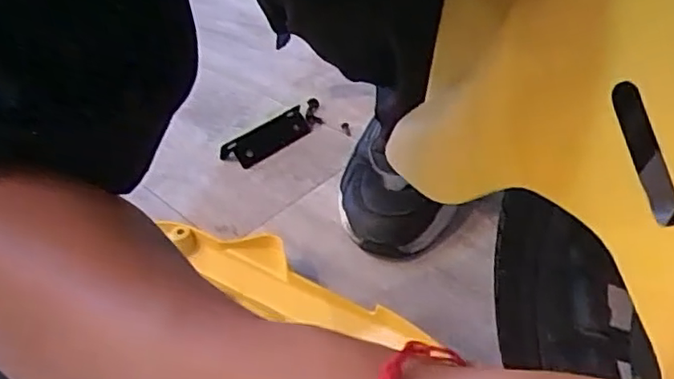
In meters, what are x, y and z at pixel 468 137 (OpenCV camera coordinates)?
(0.054, -0.021, 0.259)

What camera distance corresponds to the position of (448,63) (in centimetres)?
28.9

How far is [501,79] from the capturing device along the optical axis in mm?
241

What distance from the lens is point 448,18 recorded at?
29.1cm

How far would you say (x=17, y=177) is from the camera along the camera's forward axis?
232 millimetres

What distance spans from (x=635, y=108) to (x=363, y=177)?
0.388m

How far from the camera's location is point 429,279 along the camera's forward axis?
0.536 meters

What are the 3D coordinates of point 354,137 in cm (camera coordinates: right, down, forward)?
(1.9, -5.7, 69.9)

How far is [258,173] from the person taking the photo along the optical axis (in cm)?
69.0

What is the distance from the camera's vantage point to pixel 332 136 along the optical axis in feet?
2.300

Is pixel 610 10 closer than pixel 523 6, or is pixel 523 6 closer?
pixel 610 10

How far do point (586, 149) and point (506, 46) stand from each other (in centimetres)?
5.6

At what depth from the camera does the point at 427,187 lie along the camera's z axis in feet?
0.930

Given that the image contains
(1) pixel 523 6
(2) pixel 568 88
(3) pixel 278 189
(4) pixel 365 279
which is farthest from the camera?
(3) pixel 278 189

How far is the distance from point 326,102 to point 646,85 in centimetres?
57.6

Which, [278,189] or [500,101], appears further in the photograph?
[278,189]

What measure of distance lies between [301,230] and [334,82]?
27.9cm

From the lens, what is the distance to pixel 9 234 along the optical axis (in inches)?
8.32

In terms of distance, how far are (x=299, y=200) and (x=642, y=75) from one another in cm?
45.7

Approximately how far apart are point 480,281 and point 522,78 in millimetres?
332

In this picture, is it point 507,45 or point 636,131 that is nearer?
point 636,131

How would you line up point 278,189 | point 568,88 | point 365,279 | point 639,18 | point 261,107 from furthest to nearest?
point 261,107
point 278,189
point 365,279
point 568,88
point 639,18

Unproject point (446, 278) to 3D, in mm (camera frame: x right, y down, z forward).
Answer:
(93, 75, 539)
